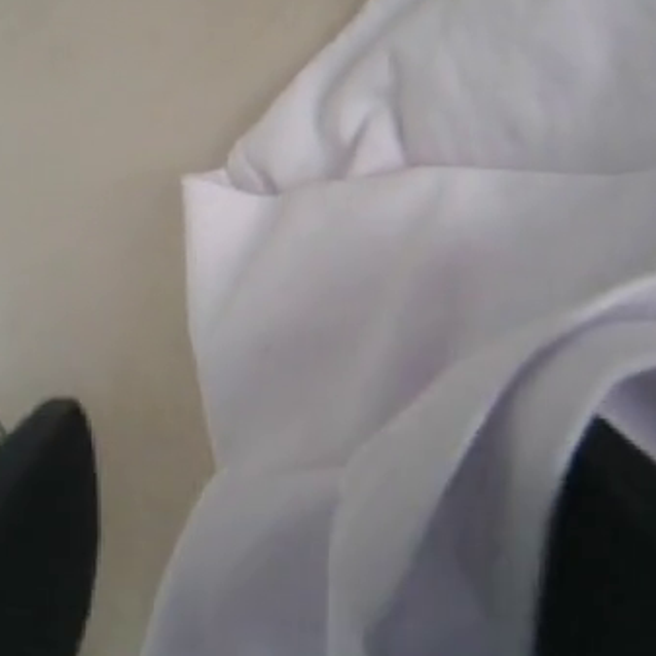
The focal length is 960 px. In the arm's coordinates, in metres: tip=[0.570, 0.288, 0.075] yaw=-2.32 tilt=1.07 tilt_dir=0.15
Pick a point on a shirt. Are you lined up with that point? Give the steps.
Shirt: pixel (553, 168)
Spot straight below the gripper: (638, 458)
Offset right in the picture ≈ -0.015 m
Offset up in the picture ≈ 0.053 m
Picture right, in the arm's axes = (cos(yaw), sin(yaw)) = (cos(-2.32), sin(-2.32)) = (-0.681, -0.732)
Picture up, in the arm's axes = (-sin(yaw), cos(yaw)) = (0.732, -0.681)
Move = offset right × picture right + offset up × picture up = -0.015 × (-0.681, -0.732) + 0.053 × (0.732, -0.681) = (0.049, -0.025) m
Target = tip + move = (0.570, 0.288) + (0.049, -0.025) = (0.619, 0.263) m
Length of the move = √(0.049² + (-0.025)²) = 0.055 m
Lined up (within 0.02 m)? 0.055 ≥ 0.02, so no
